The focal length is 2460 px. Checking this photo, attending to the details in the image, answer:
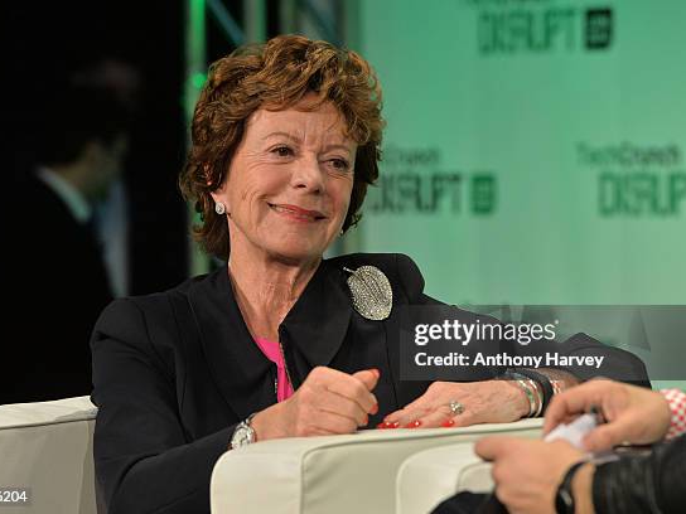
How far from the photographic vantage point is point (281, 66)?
451 cm

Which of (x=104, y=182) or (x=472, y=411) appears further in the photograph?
(x=104, y=182)

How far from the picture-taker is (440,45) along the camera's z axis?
10.8 metres

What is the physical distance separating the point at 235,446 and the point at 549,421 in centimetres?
69

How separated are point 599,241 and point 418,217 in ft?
2.96

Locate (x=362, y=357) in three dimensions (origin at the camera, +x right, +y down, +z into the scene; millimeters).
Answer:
(35, 181, 4442)

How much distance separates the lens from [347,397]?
11.0 ft

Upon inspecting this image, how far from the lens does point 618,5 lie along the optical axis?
409 inches

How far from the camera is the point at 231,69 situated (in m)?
4.60

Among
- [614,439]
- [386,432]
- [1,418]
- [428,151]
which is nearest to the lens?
[614,439]

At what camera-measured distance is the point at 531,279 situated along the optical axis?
1068 cm

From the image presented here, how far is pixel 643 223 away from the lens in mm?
10249

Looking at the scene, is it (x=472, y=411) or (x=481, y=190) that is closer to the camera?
(x=472, y=411)

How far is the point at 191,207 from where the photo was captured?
9.51 meters

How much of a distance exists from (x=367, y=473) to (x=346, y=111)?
153 centimetres

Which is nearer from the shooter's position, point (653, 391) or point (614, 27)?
point (653, 391)

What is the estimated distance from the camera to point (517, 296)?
34.9ft

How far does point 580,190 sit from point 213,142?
5.91 m

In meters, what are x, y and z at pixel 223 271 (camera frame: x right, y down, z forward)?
(-0.22, 0.03, 4.61)

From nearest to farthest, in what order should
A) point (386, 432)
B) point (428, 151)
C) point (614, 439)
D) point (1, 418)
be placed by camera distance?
point (614, 439)
point (386, 432)
point (1, 418)
point (428, 151)

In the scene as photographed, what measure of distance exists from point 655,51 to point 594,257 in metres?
0.91

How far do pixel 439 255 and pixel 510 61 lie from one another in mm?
926

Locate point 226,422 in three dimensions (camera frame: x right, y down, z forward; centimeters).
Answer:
(-20, 28, 416)
